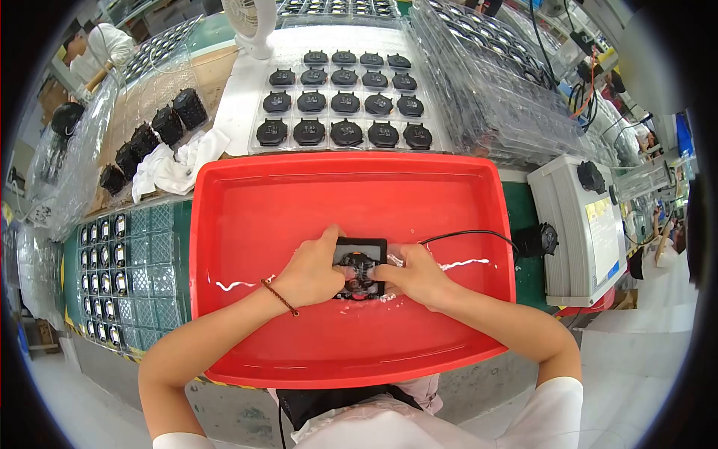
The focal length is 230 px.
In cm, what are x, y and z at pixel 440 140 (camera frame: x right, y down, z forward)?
(14.6, -15.1, 34.5)

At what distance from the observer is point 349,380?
252 millimetres

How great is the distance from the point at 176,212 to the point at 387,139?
37.6 centimetres

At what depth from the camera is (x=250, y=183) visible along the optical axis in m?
0.272

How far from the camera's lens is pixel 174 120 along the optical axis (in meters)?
0.277

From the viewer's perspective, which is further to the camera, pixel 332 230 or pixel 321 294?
pixel 332 230

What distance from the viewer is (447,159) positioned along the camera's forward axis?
28.9 centimetres

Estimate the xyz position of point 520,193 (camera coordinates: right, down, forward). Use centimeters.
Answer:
(34.4, -7.7, 37.7)

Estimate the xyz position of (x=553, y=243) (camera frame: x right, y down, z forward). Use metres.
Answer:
(0.342, 0.022, 0.282)

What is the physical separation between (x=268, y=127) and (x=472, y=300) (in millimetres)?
368

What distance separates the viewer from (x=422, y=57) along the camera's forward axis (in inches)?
14.56

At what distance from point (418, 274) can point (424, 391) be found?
0.349m

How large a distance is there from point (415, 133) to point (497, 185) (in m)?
0.154

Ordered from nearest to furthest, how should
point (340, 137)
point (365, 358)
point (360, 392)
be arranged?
point (365, 358), point (340, 137), point (360, 392)

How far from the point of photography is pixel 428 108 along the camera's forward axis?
1.177 feet

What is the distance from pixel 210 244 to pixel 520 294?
0.537m

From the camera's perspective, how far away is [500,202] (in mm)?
288

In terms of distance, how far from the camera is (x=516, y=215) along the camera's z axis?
0.376 meters

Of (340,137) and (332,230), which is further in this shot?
(340,137)

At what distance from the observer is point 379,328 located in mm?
278

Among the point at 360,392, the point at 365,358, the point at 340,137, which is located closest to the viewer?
the point at 365,358

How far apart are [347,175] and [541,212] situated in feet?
1.279
